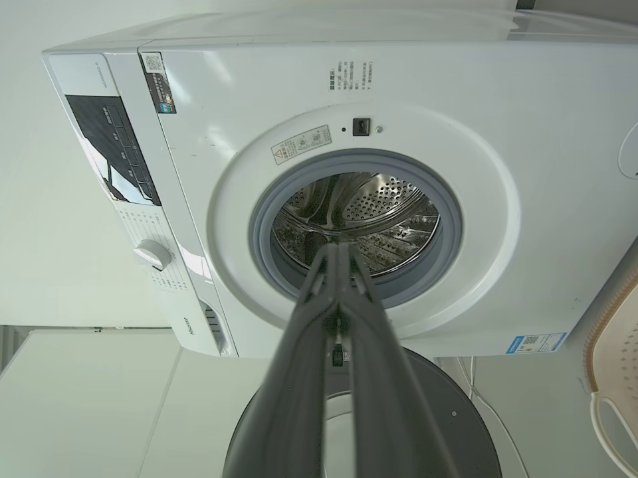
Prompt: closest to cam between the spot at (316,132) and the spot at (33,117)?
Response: the spot at (316,132)

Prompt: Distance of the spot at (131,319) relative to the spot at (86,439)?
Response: approximately 0.51 metres

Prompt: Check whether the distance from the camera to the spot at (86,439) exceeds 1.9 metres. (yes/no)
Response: no

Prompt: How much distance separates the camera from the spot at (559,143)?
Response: approximately 0.40 metres

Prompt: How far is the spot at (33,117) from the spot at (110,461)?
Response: approximately 1.20 metres

